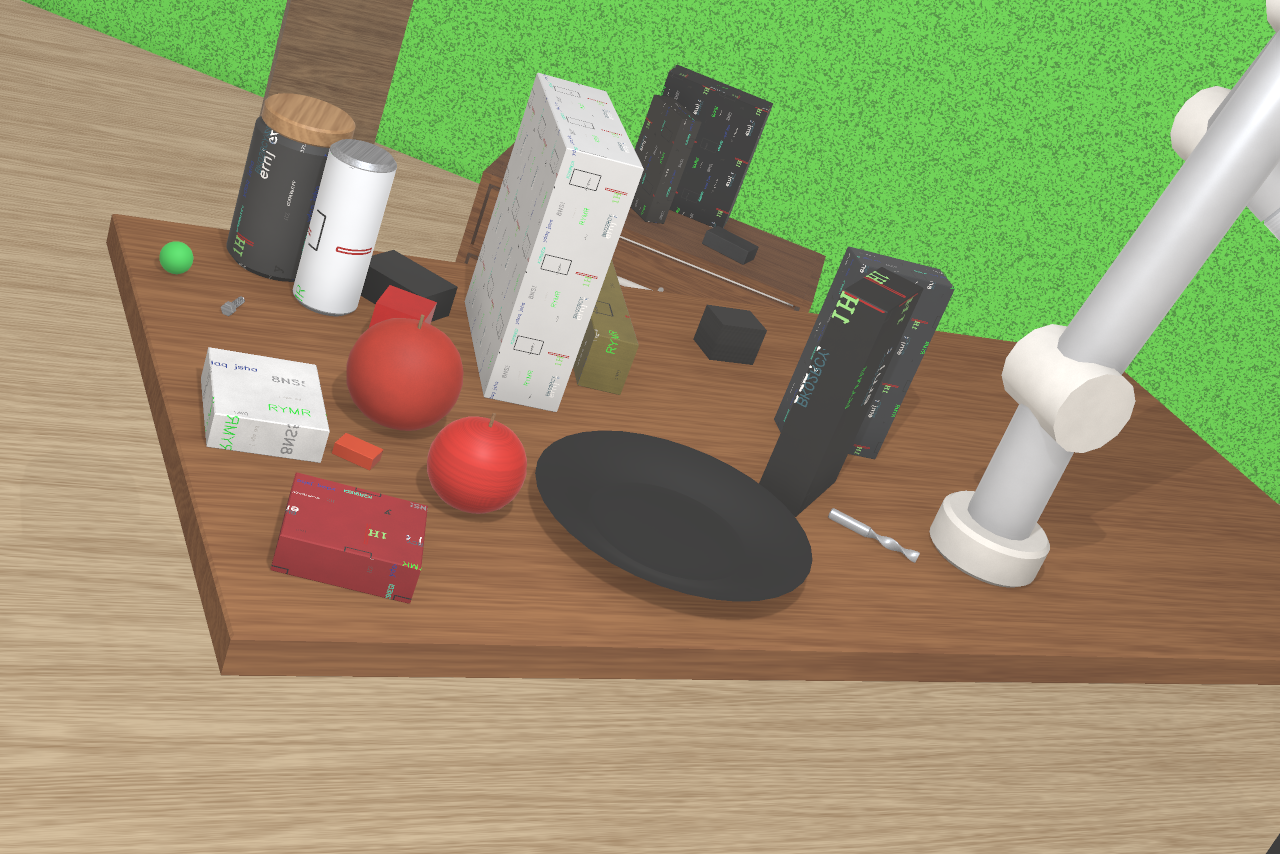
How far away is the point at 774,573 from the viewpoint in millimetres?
1157

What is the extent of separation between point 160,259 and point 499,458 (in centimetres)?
36.5

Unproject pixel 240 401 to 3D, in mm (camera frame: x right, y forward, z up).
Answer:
(-268, 1089, 17)

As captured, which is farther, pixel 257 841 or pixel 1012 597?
pixel 257 841

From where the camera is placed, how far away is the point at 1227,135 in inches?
45.55

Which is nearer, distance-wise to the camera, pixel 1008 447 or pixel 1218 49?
pixel 1008 447

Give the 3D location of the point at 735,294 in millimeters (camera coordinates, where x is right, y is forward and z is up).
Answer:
(147, 2508, 205)

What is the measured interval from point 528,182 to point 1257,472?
3351mm

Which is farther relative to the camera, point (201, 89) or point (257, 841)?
point (201, 89)

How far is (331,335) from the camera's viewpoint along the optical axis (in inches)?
50.15

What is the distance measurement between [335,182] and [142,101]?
9.687ft

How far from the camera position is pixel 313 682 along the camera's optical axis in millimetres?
2312

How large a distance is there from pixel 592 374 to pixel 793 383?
0.581 feet

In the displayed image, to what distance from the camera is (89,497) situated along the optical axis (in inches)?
98.91

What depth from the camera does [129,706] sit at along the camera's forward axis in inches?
84.52

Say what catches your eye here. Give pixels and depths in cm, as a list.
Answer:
- bolt (232, 306): 124.2 cm

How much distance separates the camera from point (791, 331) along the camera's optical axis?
5.267 feet

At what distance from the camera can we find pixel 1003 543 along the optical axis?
127.1 centimetres
